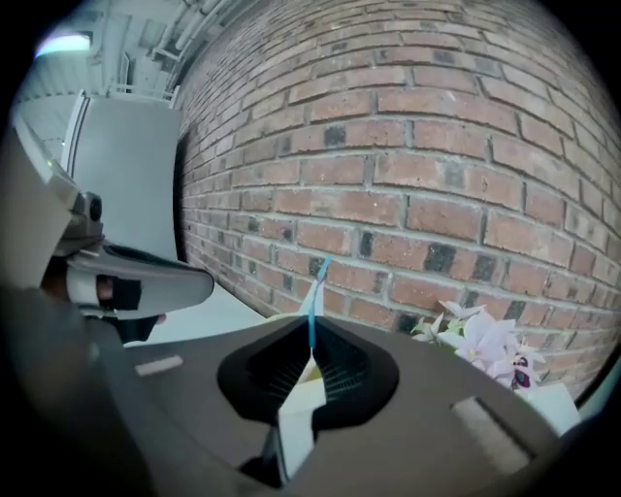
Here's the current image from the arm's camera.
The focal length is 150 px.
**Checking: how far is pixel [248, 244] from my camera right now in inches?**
13.9 inches.

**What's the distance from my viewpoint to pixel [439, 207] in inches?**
6.1 inches.

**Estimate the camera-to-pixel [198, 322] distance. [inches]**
11.0 inches.

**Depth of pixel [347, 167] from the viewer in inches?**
8.1 inches.

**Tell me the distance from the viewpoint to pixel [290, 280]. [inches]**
11.9 inches.

